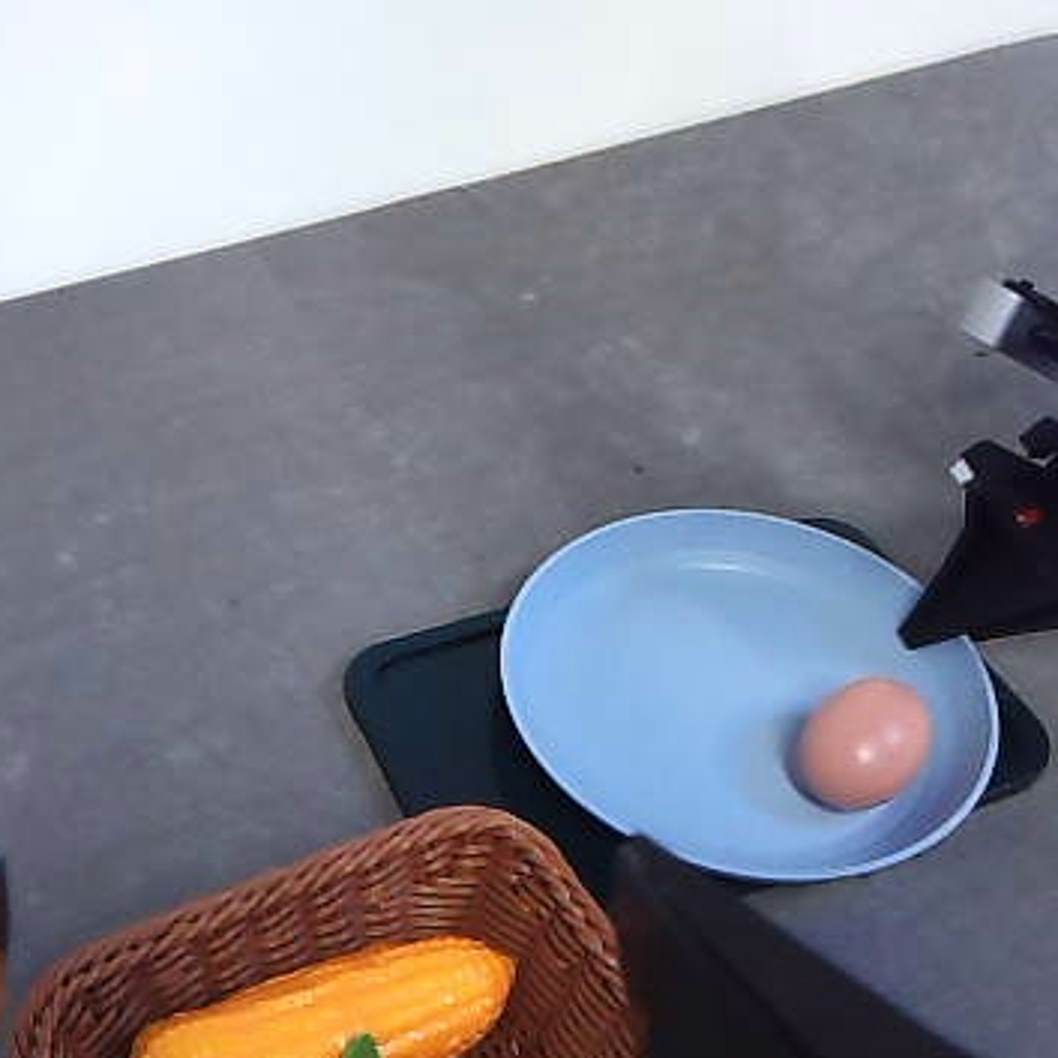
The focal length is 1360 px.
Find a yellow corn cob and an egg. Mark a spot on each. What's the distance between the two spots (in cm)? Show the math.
Yellow corn cob: at (424, 999), depth ~ 45.9 cm
Egg: at (864, 747), depth ~ 56.2 cm
Offset in the image plane ~ 20.1 cm
Depth offset = 56.2 - 45.9 = 10.3 cm
Straight-line distance = sqrt(offset in the image plane**2 + depth offset**2) = sqrt(20.1**2 + 10.3**2) = 22.6 cm
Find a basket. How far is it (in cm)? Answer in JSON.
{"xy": [463, 867], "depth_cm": 49.8}
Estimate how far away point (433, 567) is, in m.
0.678
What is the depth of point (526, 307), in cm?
83.8
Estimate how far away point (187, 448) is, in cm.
74.5
